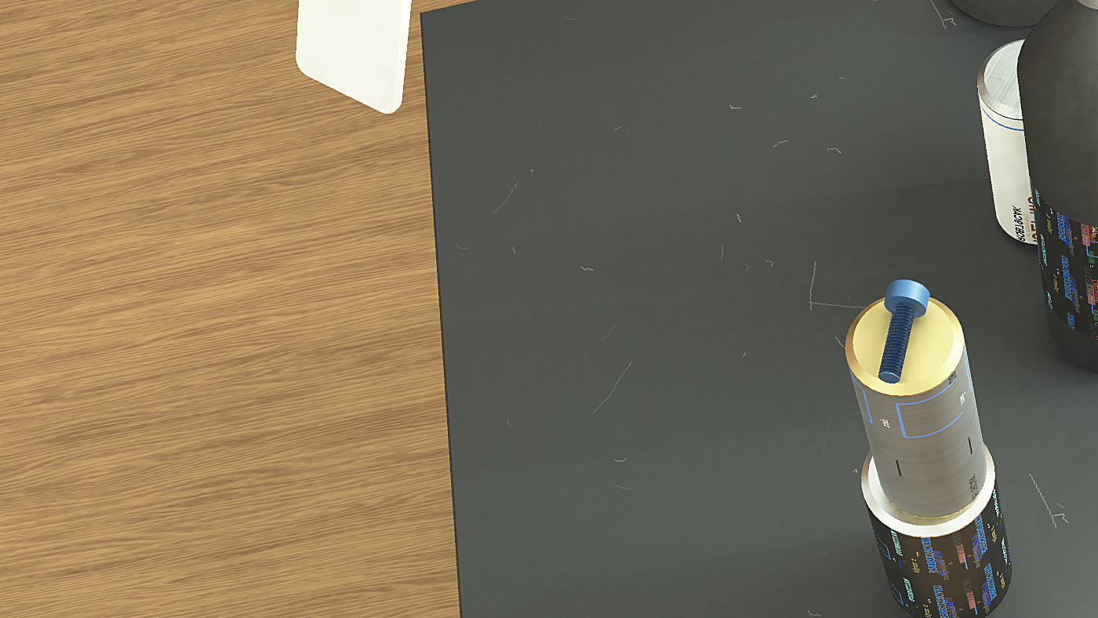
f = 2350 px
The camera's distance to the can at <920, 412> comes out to 1.06 m.
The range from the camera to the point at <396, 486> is 2.24 m.
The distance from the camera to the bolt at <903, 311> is 1.04 m.
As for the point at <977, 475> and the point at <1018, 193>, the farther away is the point at <1018, 193>.
